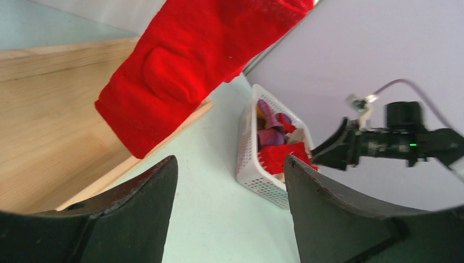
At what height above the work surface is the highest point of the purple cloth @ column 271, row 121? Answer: It reaches 5.5 inches.
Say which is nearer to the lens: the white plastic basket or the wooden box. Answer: The wooden box is in front.
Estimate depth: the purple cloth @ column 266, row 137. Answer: Maybe 23.3 inches.
